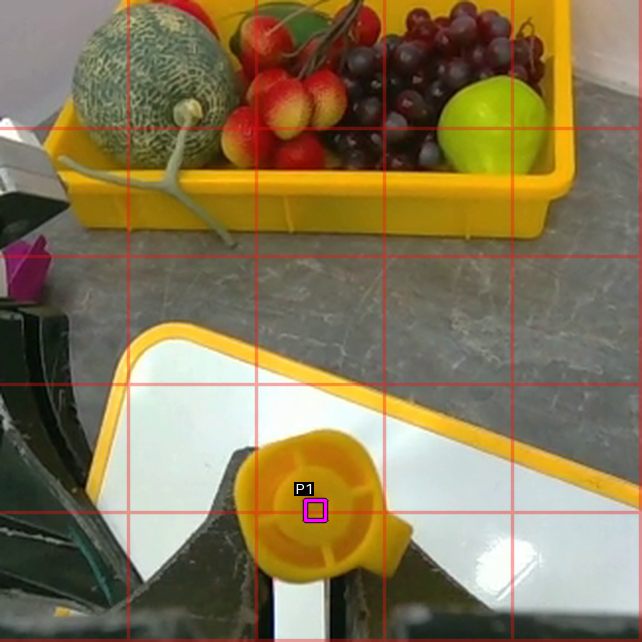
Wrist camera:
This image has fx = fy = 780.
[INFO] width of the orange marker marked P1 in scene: 17 mm.
